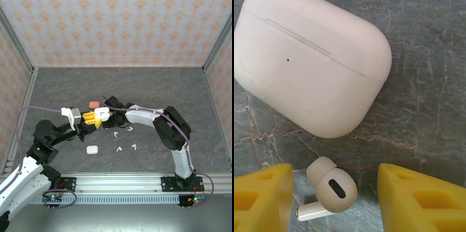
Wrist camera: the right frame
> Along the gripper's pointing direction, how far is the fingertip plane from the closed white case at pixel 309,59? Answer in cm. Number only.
0.5
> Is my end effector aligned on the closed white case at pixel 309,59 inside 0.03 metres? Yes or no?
no
